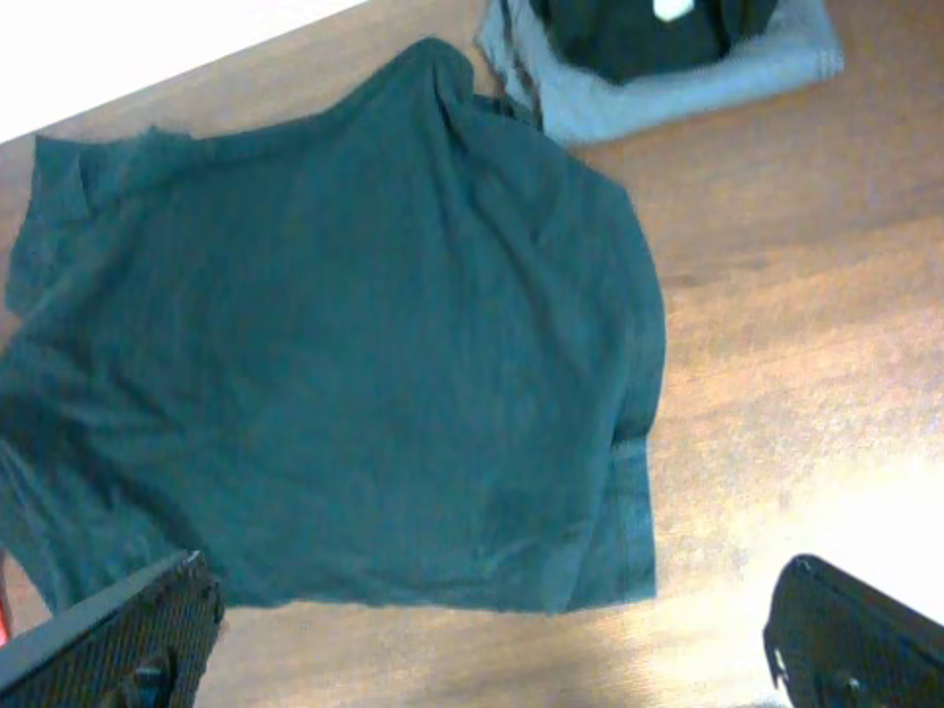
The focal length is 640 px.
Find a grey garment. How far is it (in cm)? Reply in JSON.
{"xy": [590, 111], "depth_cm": 54.0}
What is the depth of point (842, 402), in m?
0.46
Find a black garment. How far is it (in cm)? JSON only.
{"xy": [321, 384], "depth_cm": 55.0}
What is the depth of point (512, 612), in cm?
46.9
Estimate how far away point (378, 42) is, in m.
0.66
